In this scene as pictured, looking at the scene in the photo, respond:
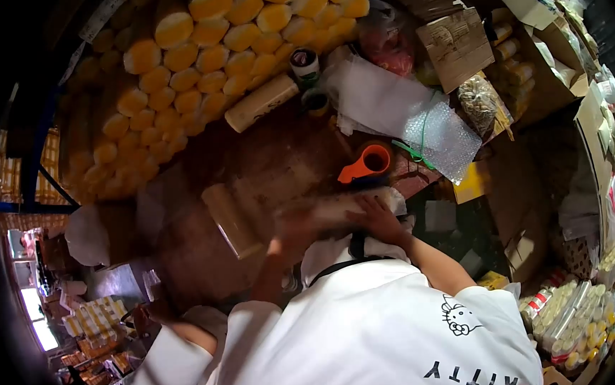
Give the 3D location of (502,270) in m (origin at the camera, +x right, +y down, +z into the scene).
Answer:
(1.401, 0.588, 1.034)

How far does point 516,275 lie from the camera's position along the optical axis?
0.929m

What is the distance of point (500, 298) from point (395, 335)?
0.193m

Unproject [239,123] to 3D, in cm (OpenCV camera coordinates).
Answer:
(-20.7, -20.7, 61.6)

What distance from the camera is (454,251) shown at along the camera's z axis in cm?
110.4

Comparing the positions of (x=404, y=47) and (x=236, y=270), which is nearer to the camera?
(x=404, y=47)

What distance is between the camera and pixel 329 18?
46.9cm

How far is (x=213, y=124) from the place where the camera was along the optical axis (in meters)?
0.704

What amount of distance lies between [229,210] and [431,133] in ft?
2.154

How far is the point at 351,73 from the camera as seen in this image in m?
0.540

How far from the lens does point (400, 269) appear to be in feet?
1.153

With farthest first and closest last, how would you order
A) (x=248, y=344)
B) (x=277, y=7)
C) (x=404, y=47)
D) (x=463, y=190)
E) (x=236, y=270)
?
(x=463, y=190), (x=236, y=270), (x=404, y=47), (x=277, y=7), (x=248, y=344)

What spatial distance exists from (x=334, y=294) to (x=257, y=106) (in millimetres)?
567

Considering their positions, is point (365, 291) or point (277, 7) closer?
point (365, 291)

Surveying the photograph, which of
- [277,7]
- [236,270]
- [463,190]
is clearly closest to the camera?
[277,7]

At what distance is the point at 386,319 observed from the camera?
22.1 centimetres

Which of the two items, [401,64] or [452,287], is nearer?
[452,287]

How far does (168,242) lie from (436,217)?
139.1 cm

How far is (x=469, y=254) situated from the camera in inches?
43.16

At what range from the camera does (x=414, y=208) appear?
1.229 meters

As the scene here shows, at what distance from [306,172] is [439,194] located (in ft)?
2.840

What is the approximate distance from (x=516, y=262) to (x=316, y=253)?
4.923 feet

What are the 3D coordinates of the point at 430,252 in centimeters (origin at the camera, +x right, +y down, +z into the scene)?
(23.9, 12.1, 37.2)
